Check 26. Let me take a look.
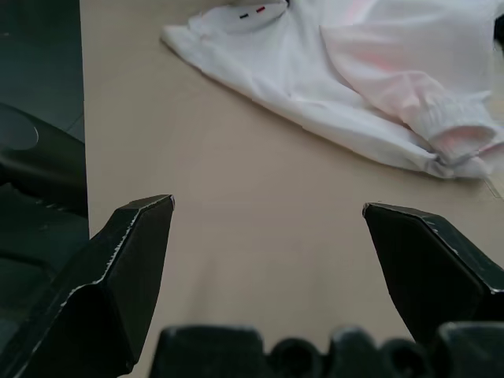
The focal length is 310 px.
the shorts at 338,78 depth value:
33.6 cm
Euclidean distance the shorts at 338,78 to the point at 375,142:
9.0 cm
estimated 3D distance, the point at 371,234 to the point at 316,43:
31.6 cm
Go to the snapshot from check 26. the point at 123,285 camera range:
6.1 cm
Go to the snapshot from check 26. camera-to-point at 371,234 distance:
10.0 cm
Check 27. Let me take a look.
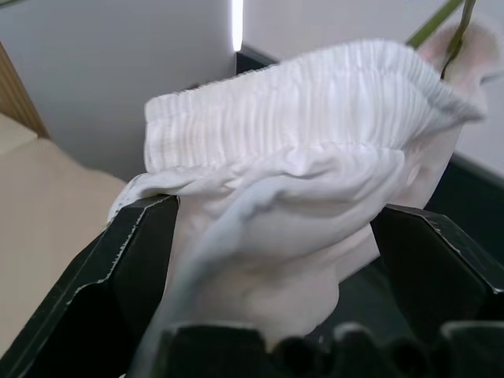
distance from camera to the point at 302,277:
11.6 cm
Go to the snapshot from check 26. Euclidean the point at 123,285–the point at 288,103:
26.5 cm
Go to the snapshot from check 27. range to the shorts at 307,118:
9.3 cm
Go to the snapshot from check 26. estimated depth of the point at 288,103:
29.9 cm
